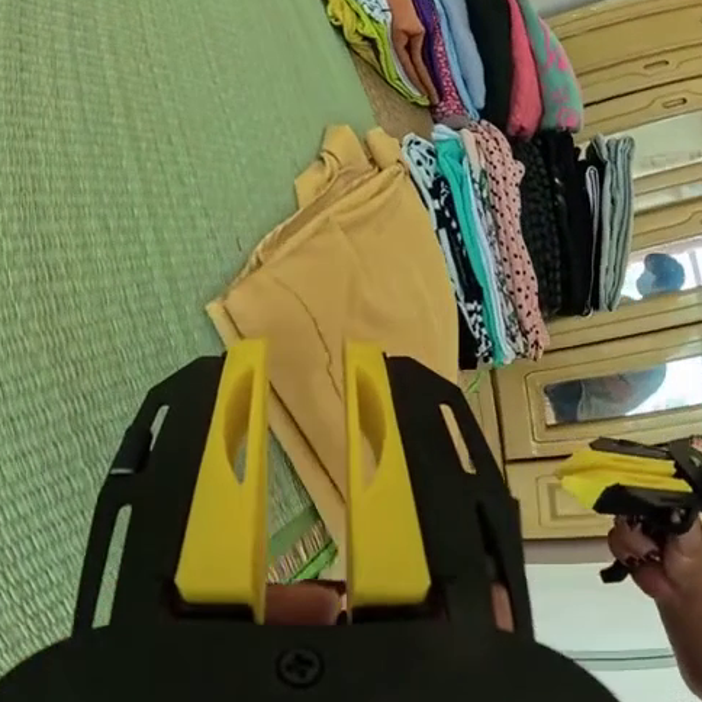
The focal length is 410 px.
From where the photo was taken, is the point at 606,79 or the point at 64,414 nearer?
the point at 64,414

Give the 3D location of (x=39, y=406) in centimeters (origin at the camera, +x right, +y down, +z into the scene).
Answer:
(-11.6, 2.1, 12.4)

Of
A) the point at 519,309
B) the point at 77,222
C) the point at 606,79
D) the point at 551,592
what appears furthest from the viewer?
the point at 551,592

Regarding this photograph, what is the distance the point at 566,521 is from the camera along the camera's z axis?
1227 mm

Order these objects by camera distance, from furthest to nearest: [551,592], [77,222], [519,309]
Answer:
[551,592] → [519,309] → [77,222]

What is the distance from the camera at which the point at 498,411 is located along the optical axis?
132.4cm

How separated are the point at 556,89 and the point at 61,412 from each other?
994 mm

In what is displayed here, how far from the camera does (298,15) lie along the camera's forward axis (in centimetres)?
38.2

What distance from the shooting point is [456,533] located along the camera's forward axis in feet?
0.23

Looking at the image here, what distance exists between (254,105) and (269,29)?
130 millimetres

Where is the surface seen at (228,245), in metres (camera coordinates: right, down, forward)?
(-0.070, -0.061, 0.225)

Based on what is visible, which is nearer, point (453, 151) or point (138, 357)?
point (138, 357)

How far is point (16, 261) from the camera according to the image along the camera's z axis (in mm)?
124

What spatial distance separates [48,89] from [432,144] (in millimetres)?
532

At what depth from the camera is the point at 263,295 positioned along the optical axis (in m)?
0.23

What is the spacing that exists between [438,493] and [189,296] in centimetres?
16.4

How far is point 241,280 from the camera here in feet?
0.74

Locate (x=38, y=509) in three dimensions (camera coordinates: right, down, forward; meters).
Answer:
(-0.113, 0.059, 0.115)

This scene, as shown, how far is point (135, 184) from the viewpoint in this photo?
17.9 cm

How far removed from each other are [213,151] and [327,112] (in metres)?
0.21

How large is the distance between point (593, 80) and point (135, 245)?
1336 mm

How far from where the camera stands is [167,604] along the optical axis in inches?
2.17
